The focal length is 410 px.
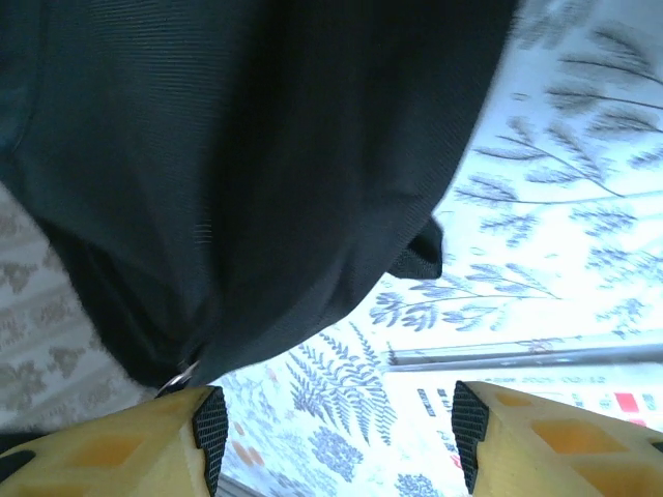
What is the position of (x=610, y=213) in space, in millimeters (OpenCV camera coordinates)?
(93, -12, 135)

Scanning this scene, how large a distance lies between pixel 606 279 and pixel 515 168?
0.169ft

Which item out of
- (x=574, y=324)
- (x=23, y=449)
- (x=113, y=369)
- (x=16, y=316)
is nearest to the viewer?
(x=23, y=449)

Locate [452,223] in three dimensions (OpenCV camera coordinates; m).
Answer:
(0.051, -0.011, 0.177)

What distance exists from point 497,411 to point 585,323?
107mm

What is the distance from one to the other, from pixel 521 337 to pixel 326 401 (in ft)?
0.59

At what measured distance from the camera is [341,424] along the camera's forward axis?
31.3 cm

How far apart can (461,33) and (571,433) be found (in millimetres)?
114

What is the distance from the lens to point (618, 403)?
0.519 ft

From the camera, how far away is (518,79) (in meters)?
0.14

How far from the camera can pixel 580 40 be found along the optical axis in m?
0.12

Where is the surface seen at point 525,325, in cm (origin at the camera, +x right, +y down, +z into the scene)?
(8.2, 3.3, 17.3)

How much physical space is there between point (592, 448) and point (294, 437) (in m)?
0.36

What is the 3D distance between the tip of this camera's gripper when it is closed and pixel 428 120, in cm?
9.5

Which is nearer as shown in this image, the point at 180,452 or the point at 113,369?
the point at 180,452

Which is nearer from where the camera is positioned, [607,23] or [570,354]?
[607,23]

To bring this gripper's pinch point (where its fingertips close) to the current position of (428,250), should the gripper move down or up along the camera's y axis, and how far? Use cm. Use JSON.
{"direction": "up", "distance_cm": 3.5}

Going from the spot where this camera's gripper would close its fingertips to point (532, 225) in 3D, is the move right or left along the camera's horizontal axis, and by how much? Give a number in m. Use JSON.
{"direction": "right", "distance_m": 0.075}

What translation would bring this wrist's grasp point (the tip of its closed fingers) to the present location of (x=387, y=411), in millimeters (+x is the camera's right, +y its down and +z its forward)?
(34, 72, 172)

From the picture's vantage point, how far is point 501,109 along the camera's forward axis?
14.4cm

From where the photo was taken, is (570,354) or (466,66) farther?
(570,354)

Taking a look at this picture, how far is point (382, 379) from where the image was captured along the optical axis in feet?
0.84

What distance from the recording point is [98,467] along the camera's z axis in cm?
6.0

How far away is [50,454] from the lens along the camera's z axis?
62 millimetres

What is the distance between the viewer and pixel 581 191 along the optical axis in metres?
0.14

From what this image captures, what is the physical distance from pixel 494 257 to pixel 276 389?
0.26m

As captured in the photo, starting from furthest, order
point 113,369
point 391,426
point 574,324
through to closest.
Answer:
1. point 113,369
2. point 391,426
3. point 574,324
